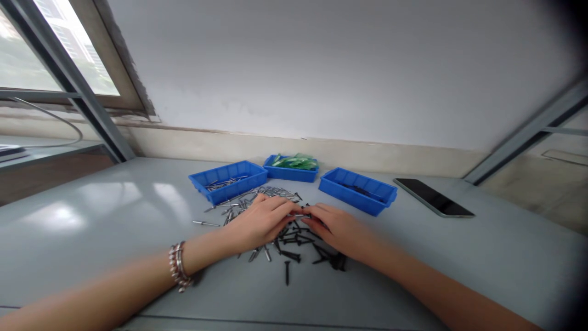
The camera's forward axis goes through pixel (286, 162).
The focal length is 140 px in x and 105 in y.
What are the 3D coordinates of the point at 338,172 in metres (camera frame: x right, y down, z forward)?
(0.144, 0.037, 0.391)

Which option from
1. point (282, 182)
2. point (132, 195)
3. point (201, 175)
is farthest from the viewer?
point (132, 195)

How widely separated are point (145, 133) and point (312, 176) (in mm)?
547

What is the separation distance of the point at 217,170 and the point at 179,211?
43.0 centimetres

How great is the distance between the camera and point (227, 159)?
1.570 ft

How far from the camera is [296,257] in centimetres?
20.3

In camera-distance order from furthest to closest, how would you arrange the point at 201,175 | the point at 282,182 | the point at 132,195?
the point at 132,195
the point at 282,182
the point at 201,175

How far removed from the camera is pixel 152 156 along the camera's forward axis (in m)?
0.49

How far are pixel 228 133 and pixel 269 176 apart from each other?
0.21 m

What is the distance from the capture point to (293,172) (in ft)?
1.21

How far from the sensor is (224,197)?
0.952 ft

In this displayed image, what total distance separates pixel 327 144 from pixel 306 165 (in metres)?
0.12

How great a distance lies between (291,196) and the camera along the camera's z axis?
0.32 metres

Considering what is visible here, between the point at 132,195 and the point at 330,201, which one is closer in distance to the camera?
the point at 330,201

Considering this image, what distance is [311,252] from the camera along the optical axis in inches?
8.30

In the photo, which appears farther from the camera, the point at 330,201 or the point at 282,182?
the point at 282,182

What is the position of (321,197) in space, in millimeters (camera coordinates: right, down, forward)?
(81, 109, 329)

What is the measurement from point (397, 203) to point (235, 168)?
42.5cm

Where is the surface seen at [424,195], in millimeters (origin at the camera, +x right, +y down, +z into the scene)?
(519, 166, 533)

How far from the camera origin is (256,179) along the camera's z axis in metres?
0.33

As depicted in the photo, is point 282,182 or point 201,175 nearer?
point 201,175

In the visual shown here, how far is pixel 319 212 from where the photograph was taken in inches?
8.36

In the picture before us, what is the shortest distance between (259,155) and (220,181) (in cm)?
15.8
